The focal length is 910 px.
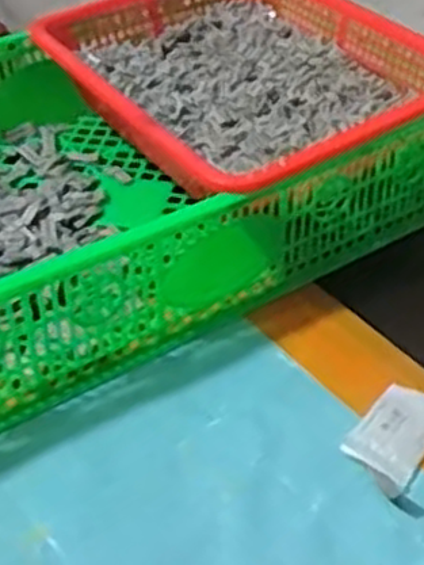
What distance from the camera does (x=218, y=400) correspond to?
0.540 m

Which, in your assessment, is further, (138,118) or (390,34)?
(390,34)

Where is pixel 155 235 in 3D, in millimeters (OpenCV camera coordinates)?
(-32, -27, 513)

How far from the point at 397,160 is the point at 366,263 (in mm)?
75

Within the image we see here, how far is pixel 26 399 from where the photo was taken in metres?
0.541

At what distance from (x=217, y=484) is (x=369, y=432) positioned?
8.7 cm

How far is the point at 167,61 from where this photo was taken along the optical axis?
0.748 meters

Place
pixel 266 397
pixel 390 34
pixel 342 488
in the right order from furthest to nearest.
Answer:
pixel 390 34 > pixel 266 397 > pixel 342 488

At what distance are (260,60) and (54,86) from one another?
16.9 cm

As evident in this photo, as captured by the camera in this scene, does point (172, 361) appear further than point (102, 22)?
No

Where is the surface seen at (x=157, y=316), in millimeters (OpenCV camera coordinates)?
(-33, 20, 567)

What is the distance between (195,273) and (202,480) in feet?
0.419

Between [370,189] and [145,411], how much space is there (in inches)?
8.54

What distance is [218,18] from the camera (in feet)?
2.529

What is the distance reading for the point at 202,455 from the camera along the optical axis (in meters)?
0.507

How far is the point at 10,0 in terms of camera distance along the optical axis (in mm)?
1507

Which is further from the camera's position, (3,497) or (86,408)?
(86,408)

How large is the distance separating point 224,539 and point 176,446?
6.4 cm

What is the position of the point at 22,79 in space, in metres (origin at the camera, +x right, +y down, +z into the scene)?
(-0.151, -0.162, 0.718)

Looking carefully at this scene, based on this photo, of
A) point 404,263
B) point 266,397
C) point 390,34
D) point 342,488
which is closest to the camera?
point 342,488

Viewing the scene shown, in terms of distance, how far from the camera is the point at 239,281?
0.588 meters

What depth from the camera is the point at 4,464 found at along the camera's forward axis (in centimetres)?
51.1

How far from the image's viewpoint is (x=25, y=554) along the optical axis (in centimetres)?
46.5
